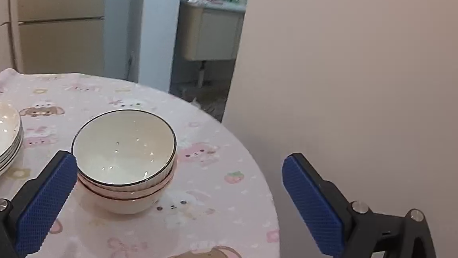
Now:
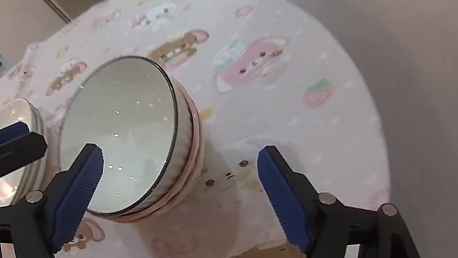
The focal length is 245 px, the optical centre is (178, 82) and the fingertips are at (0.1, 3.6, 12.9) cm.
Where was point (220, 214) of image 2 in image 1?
[165, 228]
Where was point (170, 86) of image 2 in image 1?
[174, 132]
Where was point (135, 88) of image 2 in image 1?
[141, 130]
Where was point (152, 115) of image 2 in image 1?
[142, 152]
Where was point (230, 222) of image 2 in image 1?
[173, 234]
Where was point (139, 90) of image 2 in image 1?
[144, 132]
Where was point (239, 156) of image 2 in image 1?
[181, 198]
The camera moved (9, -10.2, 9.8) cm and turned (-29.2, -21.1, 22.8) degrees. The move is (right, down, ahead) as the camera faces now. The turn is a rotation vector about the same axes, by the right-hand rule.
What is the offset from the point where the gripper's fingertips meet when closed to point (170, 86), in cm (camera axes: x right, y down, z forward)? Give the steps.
Match in image 1: (174, 132)
Lens distortion: small
With the camera's turn undone = (174, 132) rotated by (29.2, 21.1, -22.8) degrees = (264, -18)
Parallax in y = -18 - 86 = -104 px
Pixels from centre = -18 - 82 = -100 px
Depth = (focal length · move down - pixels from centre · move ahead) / parallax = (245 · (-10.2) - (-100) · 9.8) / (-104) = (-2499 - (-980)) / (-104) = -1519 / (-104) = 14.6 cm
Right of the camera = (x - centre x) · depth / focal length = (170 - 178) · 14.6 / 245 = -0.5 cm
Down from the camera = (y - centre y) · depth / focal length = (86 - 82) · 14.6 / 245 = 0.2 cm
Offset = (right, down, depth) - fingertips = (-0.5, 0.2, 14.6) - (0.1, 3.6, 12.9) = (-0.6, -3.4, 1.7) cm
If I closed now, would that point be between the fingertips? no
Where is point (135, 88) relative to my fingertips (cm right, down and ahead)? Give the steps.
Match in image 1: (141, 130)
Lens distortion: small
With the camera's turn undone = (141, 130) rotated by (29.2, 21.1, -22.8) degrees = (229, -4)
Parallax in x = 229 - 135 = 94 px
Pixels from centre = 229 - 178 = 51 px
Depth = (focal length · move right - pixels from centre · move ahead) / parallax = (245 · 9 - 51 · 9.8) / 94 = (2205 - 499.8) / 94 = 1705.2 / 94 = 18.1 cm
Right of the camera = (x - centre x) · depth / focal length = (135 - 178) · 18.1 / 245 = -3.2 cm
Down from the camera = (y - centre y) · depth / focal length = (88 - 82) · 18.1 / 245 = 0.4 cm
Offset = (right, down, depth) - fingertips = (-3.2, 0.4, 18.1) - (0.1, 3.6, 12.9) = (-3.3, -3.2, 5.2) cm
If I closed now, would that point be between the fingertips? no
